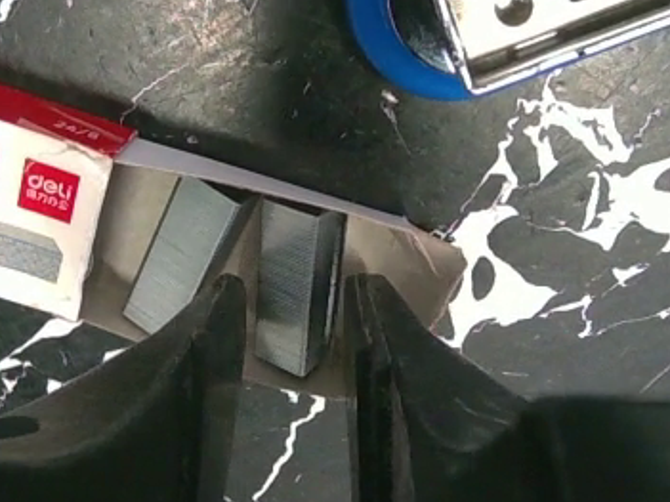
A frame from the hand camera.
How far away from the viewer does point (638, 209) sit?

about 14.5cm

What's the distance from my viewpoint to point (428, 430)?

about 7.2cm

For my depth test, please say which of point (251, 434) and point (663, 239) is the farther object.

point (251, 434)

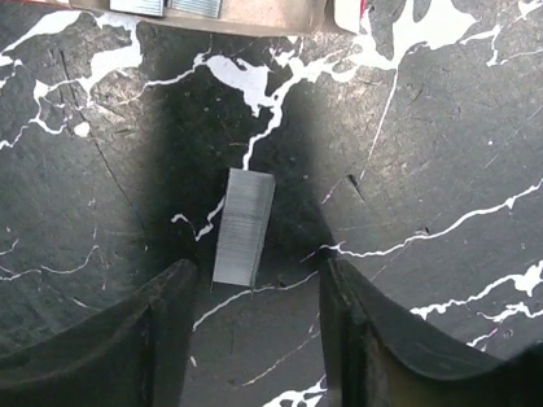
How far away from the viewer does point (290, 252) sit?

about 15.3cm

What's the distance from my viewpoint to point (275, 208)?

about 14.8cm

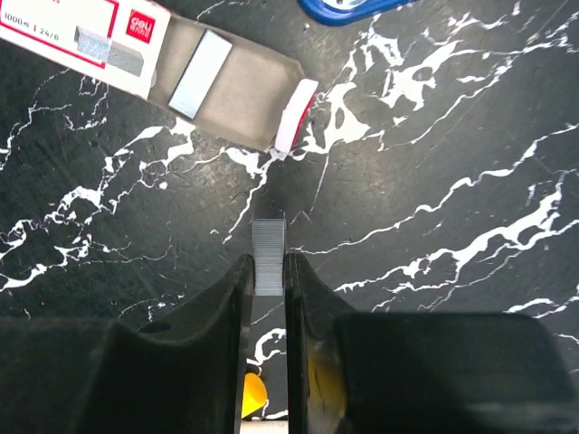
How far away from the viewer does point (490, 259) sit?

about 19.9cm

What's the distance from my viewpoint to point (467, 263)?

about 20.0cm

